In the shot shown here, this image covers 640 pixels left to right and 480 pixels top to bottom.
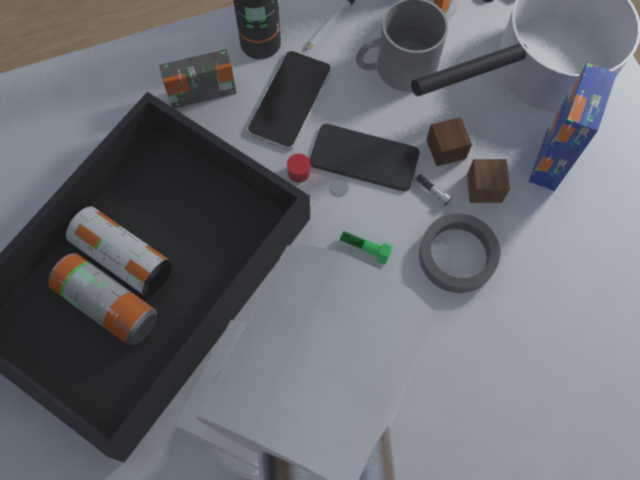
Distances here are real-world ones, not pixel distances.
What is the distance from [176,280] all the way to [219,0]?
4.750 ft

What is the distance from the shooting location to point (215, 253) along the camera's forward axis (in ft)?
3.189

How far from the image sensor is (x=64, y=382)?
0.911 metres

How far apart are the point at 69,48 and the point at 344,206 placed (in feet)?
4.726

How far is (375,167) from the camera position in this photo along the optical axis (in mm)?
1012

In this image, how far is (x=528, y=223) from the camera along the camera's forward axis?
3.258 ft

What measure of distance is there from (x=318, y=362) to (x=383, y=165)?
650mm

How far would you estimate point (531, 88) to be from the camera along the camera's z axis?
102.5cm

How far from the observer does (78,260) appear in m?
0.920

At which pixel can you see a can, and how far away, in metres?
(102, 299), 0.894 metres

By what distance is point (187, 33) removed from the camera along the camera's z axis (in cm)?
109.7

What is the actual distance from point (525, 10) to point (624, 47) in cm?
14.7

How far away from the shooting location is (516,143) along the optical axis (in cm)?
103.6

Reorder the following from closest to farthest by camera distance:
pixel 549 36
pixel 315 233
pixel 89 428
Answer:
pixel 89 428 → pixel 315 233 → pixel 549 36

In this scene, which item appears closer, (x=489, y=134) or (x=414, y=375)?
(x=414, y=375)

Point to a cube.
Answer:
(448, 141)

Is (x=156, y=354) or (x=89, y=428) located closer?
(x=89, y=428)

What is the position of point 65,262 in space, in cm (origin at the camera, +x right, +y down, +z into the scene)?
(-31.0, 2.7, 91.1)

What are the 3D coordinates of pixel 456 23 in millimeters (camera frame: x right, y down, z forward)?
(202, -321, 1107)
